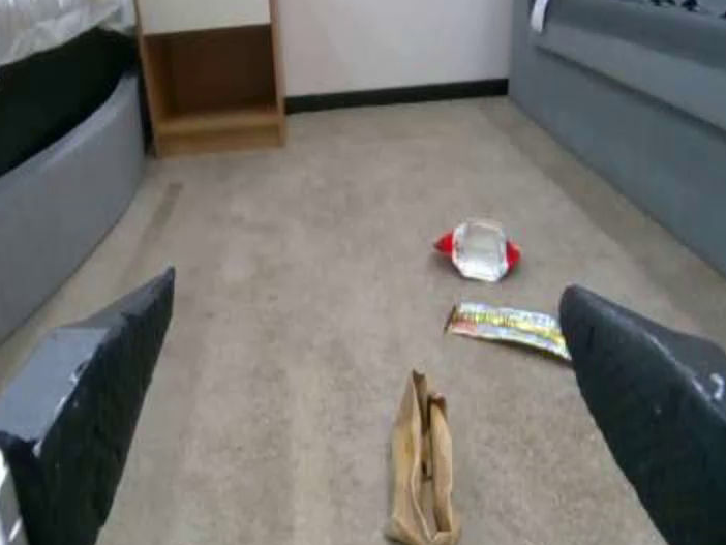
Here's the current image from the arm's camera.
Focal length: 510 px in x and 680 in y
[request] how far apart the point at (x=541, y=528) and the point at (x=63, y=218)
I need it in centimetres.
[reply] About 92.7 cm
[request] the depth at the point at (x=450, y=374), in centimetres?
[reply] About 74.3 cm
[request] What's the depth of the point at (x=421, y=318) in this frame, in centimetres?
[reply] About 85.4 cm
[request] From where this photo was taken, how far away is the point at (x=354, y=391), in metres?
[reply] About 0.718 m
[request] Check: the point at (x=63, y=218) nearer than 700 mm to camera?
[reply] No
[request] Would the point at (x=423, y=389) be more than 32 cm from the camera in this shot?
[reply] Yes
